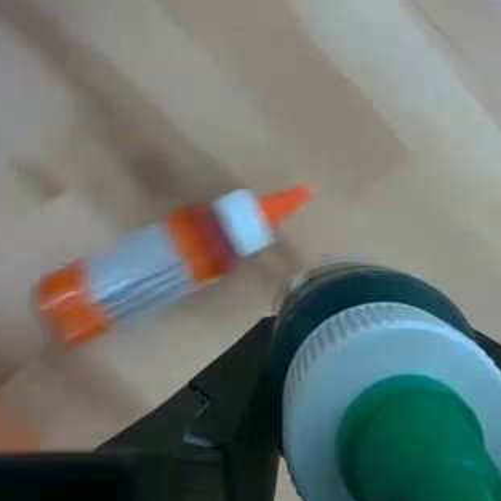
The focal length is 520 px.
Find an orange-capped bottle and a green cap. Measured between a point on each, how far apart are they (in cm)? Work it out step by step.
Orange-capped bottle: pixel (170, 258), depth ~ 20.9 cm
Green cap: pixel (423, 477), depth ~ 5.3 cm
Offset across the image ~ 7.4 cm
Depth offset = 20.9 - 5.3 = 15.6 cm
Straight-line distance = sqrt(offset across the image**2 + depth offset**2) = sqrt(7.4**2 + 15.6**2) = 17.3 cm
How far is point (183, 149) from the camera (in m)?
0.240
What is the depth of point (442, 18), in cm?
25.5
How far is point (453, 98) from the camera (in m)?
0.259
